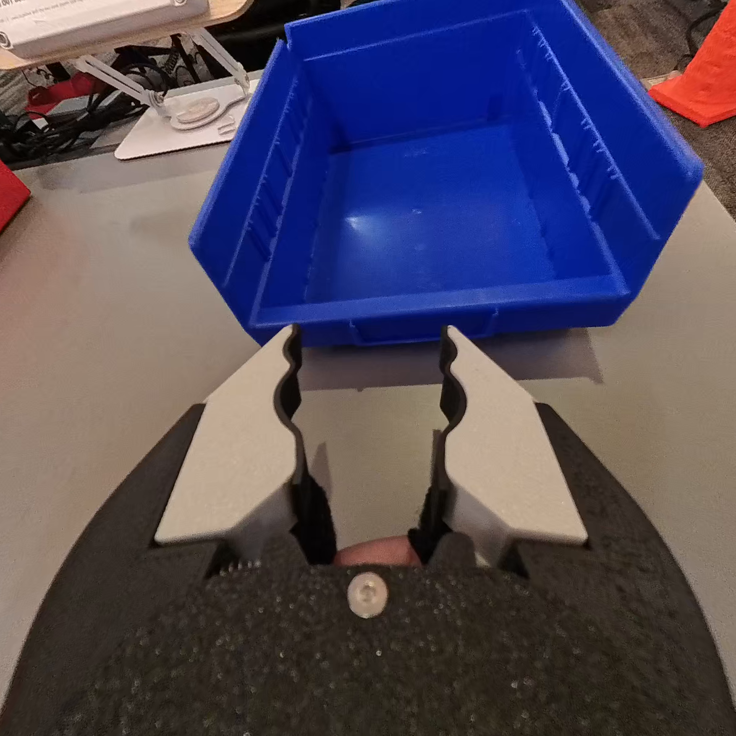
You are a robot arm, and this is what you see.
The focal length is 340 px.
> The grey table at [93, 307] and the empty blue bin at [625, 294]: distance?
around 40.8 centimetres
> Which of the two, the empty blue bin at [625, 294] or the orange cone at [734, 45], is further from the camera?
the orange cone
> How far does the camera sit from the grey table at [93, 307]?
around 31.6 centimetres
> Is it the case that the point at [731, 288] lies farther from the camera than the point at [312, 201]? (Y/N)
N
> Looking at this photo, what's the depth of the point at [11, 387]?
around 28.6 centimetres
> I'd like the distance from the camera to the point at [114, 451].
around 23.5 centimetres
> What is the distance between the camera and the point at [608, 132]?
around 16.8 centimetres
